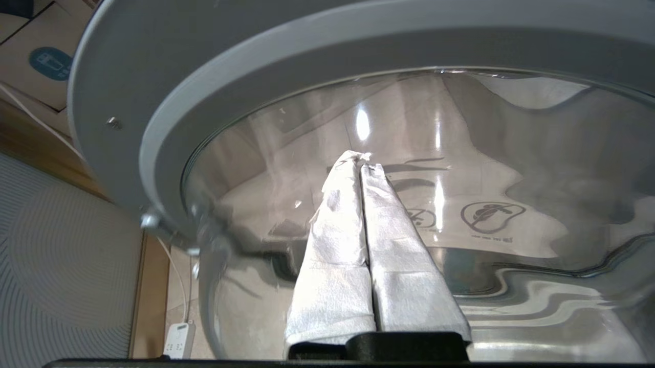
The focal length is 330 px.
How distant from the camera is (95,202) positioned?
153.6 centimetres
